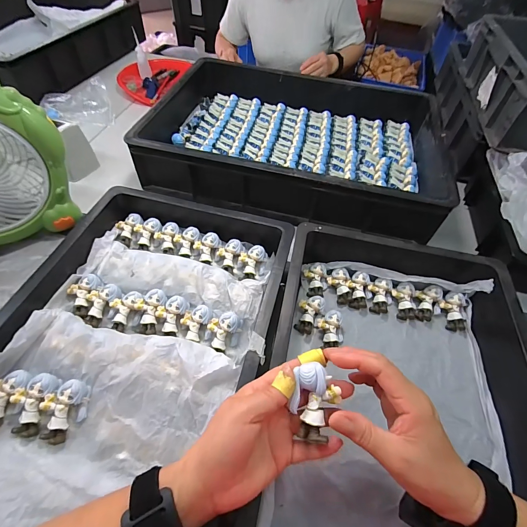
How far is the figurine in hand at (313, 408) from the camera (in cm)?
26.0
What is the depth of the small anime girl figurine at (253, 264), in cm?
47.4
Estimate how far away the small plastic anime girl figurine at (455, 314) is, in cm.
46.8
